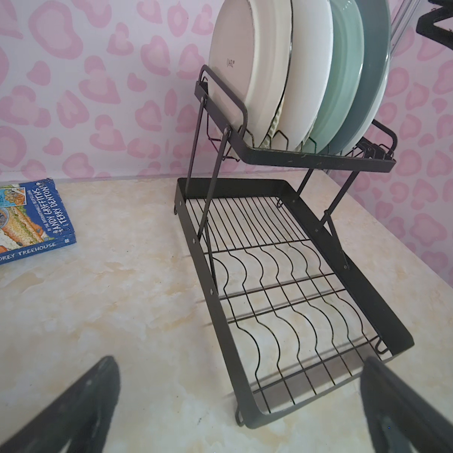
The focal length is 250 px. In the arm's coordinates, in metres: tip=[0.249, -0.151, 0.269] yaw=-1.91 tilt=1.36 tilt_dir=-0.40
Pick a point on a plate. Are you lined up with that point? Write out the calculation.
Plate: at (348, 49)
Where the gripper would land if lowered straight down: below the image
Error right in the image ≈ 0.101 m
Error up in the image ≈ 0.275 m
Image right, in the arm's axes = (cos(yaw), sin(yaw)) = (cos(-1.91), sin(-1.91)) = (-0.333, -0.943)
Image up, in the arm's axes = (-sin(yaw), cos(yaw)) = (0.943, -0.333)
Move = error right × image right + error up × image up = 0.101 × (-0.333, -0.943) + 0.275 × (0.943, -0.333) = (0.226, -0.187) m
New position = tip + move = (0.249, -0.151) + (0.226, -0.187) = (0.475, -0.338) m
Distance to move = √(0.226² + (-0.187)²) = 0.293 m
Lined up (within 0.02 m)? 0.293 ≥ 0.02, so no
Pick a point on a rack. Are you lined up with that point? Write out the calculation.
Rack: at (303, 318)
Where the gripper would land if lowered straight down: below the image
Error right in the image ≈ 0.196 m
Error up in the image ≈ 0.204 m
Image right, in the arm's axes = (cos(yaw), sin(yaw)) = (cos(-1.91), sin(-1.91)) = (-0.333, -0.943)
Image up, in the arm's axes = (-sin(yaw), cos(yaw)) = (0.943, -0.333)
Move = error right × image right + error up × image up = 0.196 × (-0.333, -0.943) + 0.204 × (0.943, -0.333) = (0.127, -0.253) m
New position = tip + move = (0.249, -0.151) + (0.127, -0.253) = (0.376, -0.404) m
Distance to move = √(0.127² + (-0.253)²) = 0.283 m
Lined up (within 0.02 m)? 0.283 ≥ 0.02, so no
